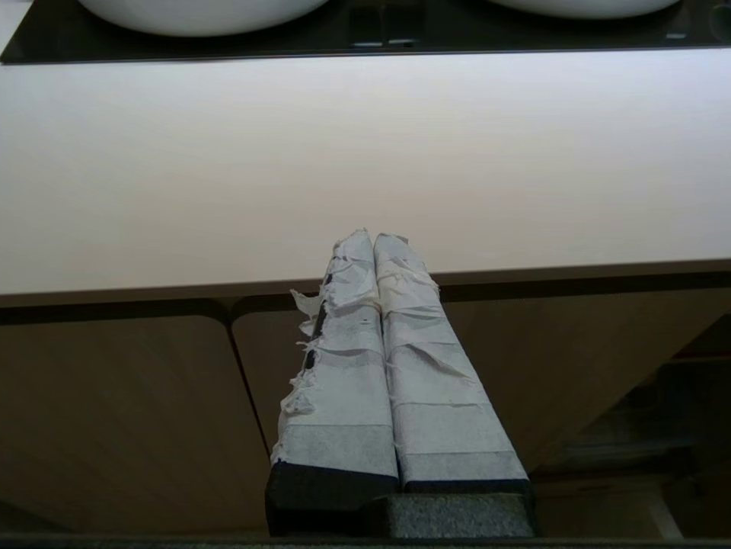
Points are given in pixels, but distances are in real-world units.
From point (404, 142) to point (550, 139) it is 0.123 m.
From point (62, 297) to point (148, 339) it is 0.070 m.
From point (263, 220) to point (572, 229) it is 0.222 m.
The camera depth at point (404, 142) is 0.411 m.
From where the picture was taken, point (148, 339) is about 0.363 m away.
Point (62, 297) sits 0.314 m from the camera.
From the viewpoint of this photo, point (263, 220) is 0.353 m away.
